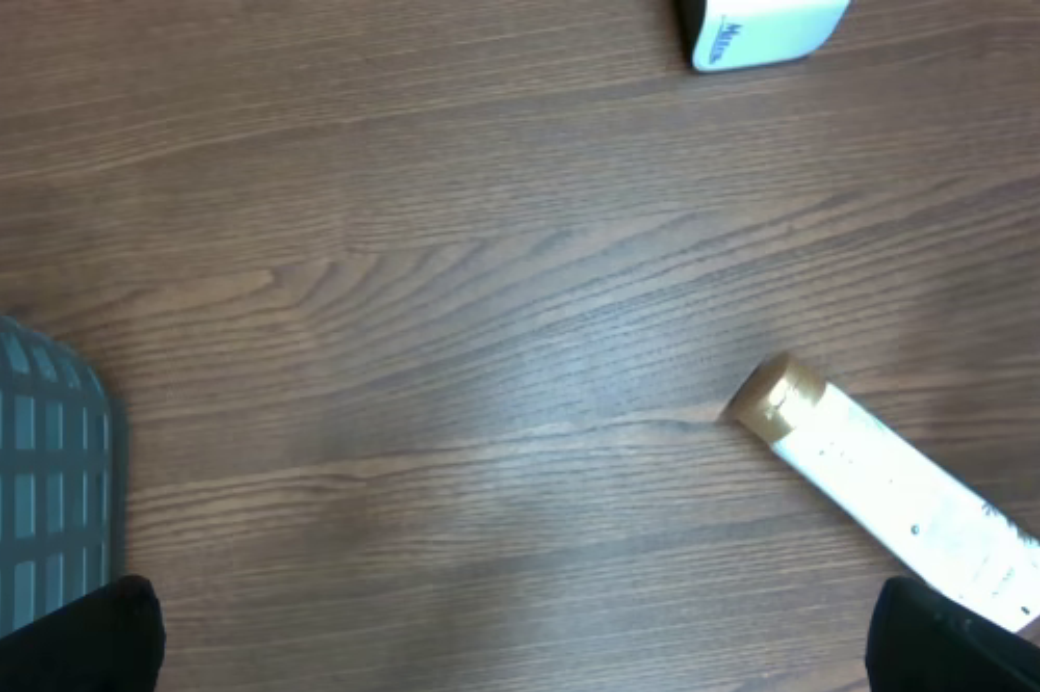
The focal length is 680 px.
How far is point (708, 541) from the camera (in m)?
0.396
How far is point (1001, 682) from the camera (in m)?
0.067
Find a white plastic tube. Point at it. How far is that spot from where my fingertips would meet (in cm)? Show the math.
Where the fingertips would meet: at (495, 615), depth ≈ 9.5 cm
White plastic tube: at (986, 564), depth ≈ 35.1 cm
Ahead = object depth - fingertip depth = 35.1 - 9.5 = 25.6 cm
Right of the fingertips ≈ 25.5 cm
Down from the fingertips ≈ 6.5 cm
Distance = √(ahead² + right² + down²) = √(25.6² + 25.5² + 6.5²) = 36.7 cm
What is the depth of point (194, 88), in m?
0.425
